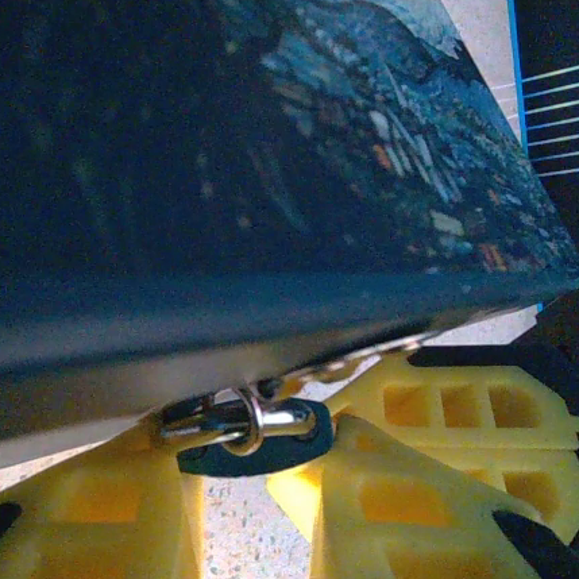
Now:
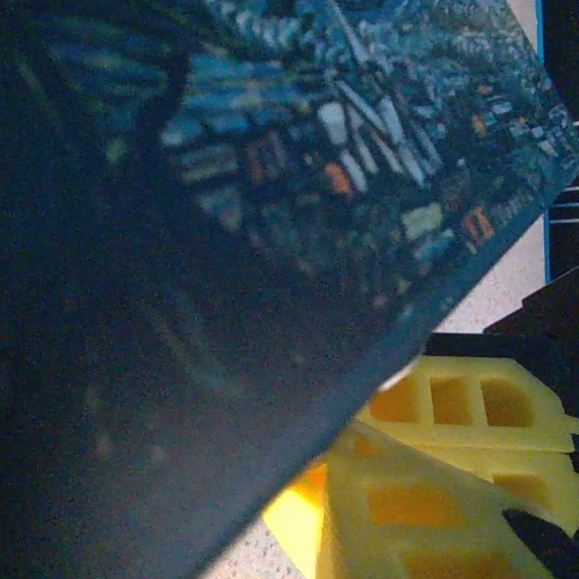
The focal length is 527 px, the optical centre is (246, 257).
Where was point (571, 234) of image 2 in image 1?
[554, 187]
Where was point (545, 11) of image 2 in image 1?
out of view
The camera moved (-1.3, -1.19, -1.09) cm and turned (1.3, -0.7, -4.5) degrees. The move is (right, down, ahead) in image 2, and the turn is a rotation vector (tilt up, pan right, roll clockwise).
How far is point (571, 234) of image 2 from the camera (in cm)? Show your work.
In image 1: (554, 187)
Lens distortion: small
Corrected for the turn = (554, 187) rotated by (-1.3, 0.7, 4.5) degrees = (566, 223)
Parallax in y = 223 - 234 = -11 px
Pixels from centre = 223 - 257 = -34 px
Depth = (focal length * move down - pixels from centre * move ahead) / parallax = (527 * (-1.19) - (-34) * (-1.09)) / (-11) = (-627.13 - 37.06) / (-11) = -664.19 / (-11) = 60.4 cm
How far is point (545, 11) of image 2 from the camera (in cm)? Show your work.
In image 1: out of view, so can't triangulate
Depth ~ 61.4 cm
